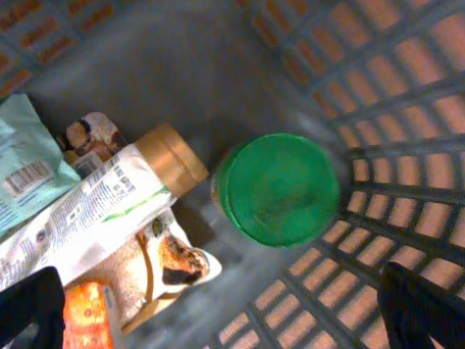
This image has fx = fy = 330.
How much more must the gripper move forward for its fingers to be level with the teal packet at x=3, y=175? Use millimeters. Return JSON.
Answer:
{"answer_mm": 113}
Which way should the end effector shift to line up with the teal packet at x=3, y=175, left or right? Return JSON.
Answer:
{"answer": "left"}
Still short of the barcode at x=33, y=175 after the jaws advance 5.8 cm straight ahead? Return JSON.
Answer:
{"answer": true}
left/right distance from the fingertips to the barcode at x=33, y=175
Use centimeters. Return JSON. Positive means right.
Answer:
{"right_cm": -12.1}
